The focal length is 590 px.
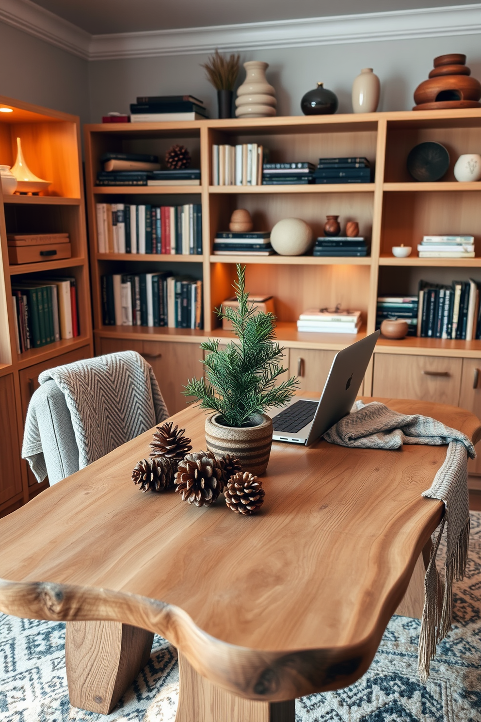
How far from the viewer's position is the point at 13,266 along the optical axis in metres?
2.59

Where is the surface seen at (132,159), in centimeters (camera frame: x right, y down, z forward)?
(-60, -112, 328)

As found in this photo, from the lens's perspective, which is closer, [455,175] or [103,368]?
[103,368]

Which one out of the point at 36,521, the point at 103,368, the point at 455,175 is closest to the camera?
the point at 36,521

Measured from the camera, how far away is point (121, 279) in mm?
3414

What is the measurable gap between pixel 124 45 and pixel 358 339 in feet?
7.02

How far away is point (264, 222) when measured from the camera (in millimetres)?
3420

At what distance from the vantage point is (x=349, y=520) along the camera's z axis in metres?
1.16

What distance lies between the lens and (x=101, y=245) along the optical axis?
3355 millimetres

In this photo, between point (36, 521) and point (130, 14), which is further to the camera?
point (130, 14)

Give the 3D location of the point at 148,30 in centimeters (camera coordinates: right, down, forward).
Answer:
(-51, -183, 326)

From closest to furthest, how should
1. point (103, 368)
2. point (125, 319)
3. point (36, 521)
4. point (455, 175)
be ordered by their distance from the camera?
point (36, 521), point (103, 368), point (455, 175), point (125, 319)

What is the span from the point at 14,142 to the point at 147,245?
0.84m

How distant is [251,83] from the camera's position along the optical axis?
9.94 feet

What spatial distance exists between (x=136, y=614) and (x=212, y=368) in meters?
0.54

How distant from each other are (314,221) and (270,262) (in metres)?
0.43

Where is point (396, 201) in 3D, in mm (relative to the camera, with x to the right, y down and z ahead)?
(846, -867, 3189)

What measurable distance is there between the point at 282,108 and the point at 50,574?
292cm

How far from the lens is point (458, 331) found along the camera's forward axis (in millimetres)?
3033

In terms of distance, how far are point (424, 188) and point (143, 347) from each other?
1.67m

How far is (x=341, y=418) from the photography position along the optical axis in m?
1.71

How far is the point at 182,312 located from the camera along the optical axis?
11.1 ft

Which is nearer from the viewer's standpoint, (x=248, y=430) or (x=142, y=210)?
(x=248, y=430)
